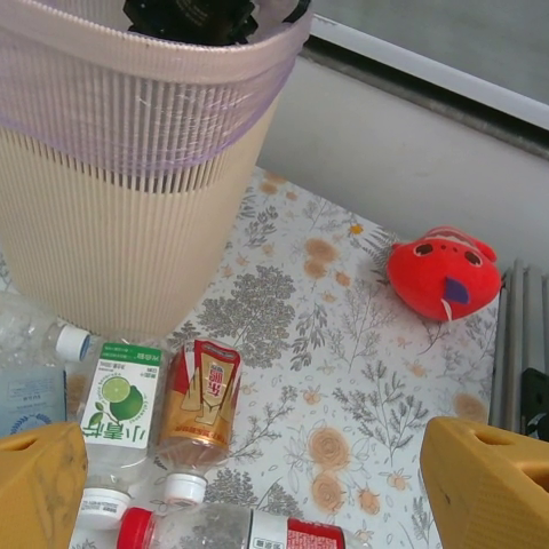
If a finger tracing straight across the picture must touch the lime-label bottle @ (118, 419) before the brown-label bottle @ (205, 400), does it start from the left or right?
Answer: left
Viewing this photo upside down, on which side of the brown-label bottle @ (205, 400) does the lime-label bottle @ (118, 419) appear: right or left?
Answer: right
